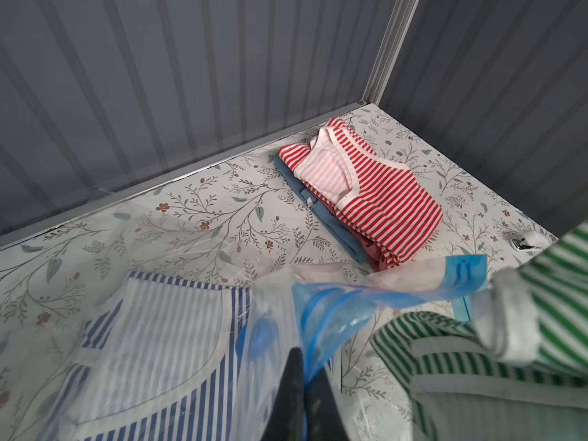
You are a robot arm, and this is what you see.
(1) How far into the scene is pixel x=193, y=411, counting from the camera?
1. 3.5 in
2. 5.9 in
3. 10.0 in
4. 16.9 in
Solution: 3.
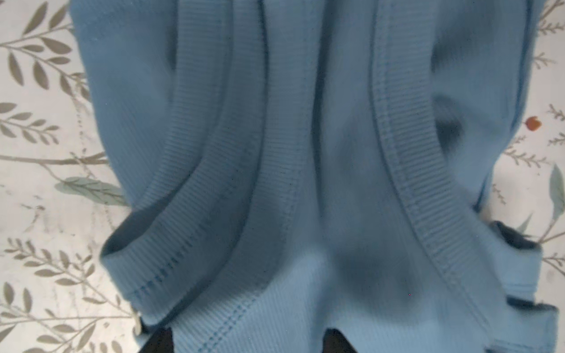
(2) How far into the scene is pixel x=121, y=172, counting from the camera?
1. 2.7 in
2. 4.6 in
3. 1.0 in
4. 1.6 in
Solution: 2.
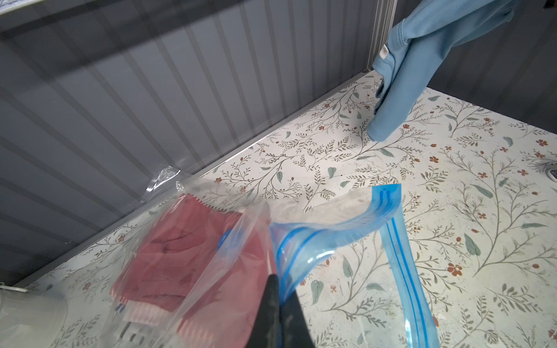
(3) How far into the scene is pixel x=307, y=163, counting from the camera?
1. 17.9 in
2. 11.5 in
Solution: 1.
